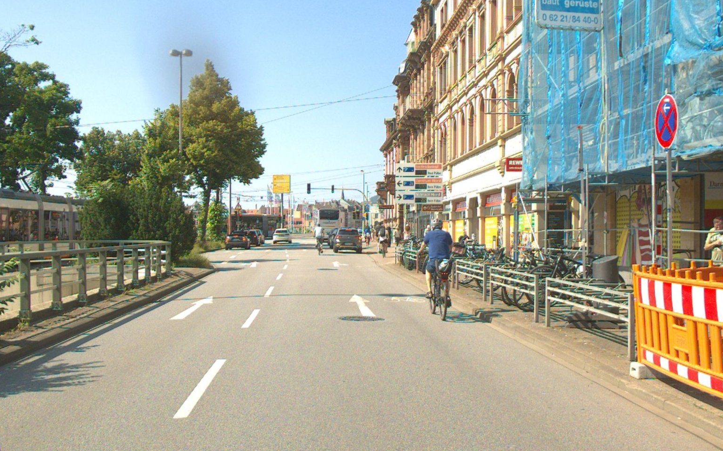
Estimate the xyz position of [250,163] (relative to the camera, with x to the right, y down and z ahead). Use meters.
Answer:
(-8.75, -4.69, 59.38)

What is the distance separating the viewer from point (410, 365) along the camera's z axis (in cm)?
900

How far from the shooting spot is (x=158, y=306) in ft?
55.6

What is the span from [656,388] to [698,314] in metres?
1.04

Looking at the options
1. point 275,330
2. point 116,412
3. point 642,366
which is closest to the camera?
point 116,412

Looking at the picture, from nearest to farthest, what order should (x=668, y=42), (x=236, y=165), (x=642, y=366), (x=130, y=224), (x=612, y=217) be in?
(x=642, y=366), (x=668, y=42), (x=612, y=217), (x=130, y=224), (x=236, y=165)

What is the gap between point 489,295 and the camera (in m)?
17.0

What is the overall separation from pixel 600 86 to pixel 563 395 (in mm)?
10632

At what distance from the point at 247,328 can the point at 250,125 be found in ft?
149

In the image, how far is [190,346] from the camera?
1057 centimetres

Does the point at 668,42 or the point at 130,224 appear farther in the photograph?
the point at 130,224

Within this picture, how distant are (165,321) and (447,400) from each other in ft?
26.2

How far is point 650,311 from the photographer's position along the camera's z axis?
7.82 metres

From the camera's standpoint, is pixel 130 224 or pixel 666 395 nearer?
pixel 666 395

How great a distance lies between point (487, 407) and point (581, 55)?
12529mm

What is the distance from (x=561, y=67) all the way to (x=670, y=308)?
1310cm

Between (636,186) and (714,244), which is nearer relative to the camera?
(714,244)

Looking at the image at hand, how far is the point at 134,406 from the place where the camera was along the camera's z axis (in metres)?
6.95

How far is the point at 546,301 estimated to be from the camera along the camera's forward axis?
13.7 metres

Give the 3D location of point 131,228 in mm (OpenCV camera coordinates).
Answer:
(-9136, 120, 29844)

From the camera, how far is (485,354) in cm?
984

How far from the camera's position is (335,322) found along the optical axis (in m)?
12.8

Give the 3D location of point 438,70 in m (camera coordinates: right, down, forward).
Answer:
(4.90, -9.38, 48.44)
